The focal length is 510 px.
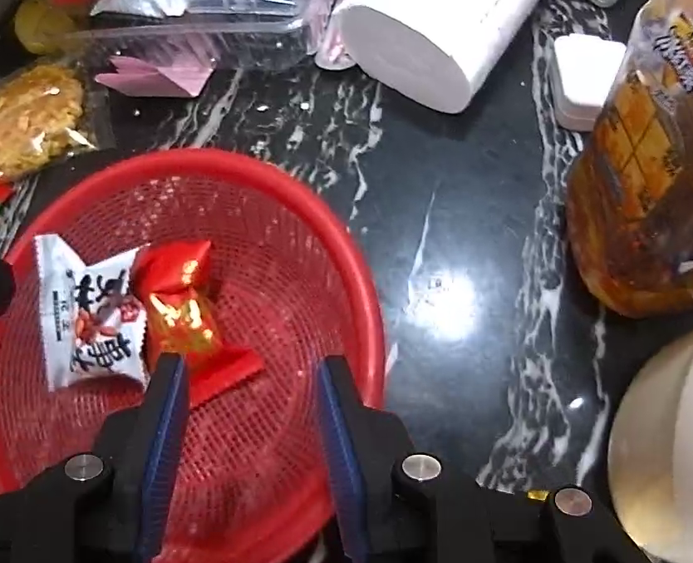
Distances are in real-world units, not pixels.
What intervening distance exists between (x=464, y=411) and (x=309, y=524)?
0.290 ft

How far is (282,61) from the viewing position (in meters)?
0.280

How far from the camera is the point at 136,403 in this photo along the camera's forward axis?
8.96 inches

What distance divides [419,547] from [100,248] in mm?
203

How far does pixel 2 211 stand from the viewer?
278mm

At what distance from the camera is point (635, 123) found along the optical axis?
13.8 cm

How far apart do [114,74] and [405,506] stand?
27.8 centimetres

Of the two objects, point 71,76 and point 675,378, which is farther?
point 71,76

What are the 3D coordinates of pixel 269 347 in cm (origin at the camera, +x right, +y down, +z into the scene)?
(-3.5, 3.0, 23.1)

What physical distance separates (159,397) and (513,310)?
171 millimetres

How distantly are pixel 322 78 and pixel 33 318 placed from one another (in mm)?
203

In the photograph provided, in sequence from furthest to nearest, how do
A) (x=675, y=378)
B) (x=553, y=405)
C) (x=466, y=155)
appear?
1. (x=466, y=155)
2. (x=553, y=405)
3. (x=675, y=378)

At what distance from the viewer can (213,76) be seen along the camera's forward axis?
28.8 cm

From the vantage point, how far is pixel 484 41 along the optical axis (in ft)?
0.719

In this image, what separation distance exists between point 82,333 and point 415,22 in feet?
0.677

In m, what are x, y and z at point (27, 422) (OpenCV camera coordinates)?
(-0.142, 0.069, 0.195)

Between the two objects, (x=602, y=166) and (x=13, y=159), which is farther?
(x=13, y=159)

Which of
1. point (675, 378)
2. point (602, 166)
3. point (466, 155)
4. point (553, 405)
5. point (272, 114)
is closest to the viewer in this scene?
point (675, 378)

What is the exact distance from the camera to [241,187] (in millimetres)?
201

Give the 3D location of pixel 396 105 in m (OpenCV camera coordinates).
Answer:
(0.029, -0.094, 0.265)

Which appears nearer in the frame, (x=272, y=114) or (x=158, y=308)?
(x=158, y=308)

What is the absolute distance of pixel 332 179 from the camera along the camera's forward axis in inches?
10.07

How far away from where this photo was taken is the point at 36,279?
0.203 metres
